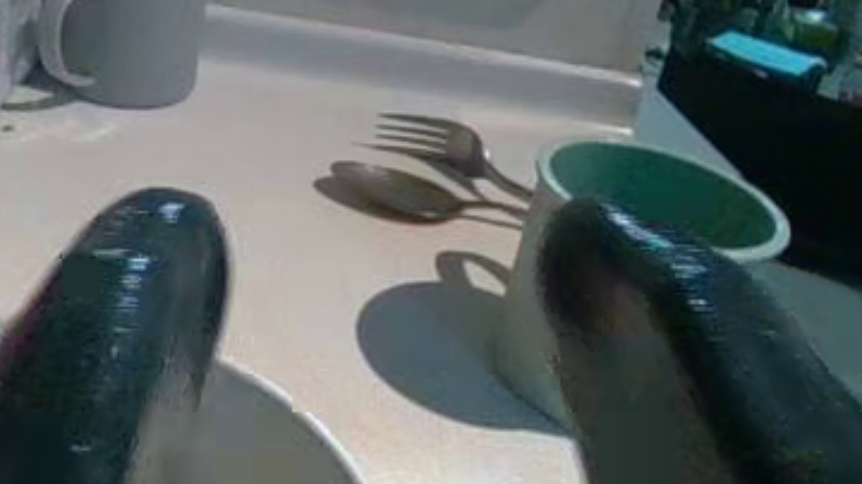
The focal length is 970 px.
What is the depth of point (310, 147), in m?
0.518
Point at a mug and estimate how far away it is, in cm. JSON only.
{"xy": [125, 10], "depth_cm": 49.8}
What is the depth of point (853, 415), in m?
0.064
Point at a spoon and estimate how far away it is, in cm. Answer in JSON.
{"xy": [391, 190], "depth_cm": 47.7}
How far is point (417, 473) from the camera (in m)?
0.309
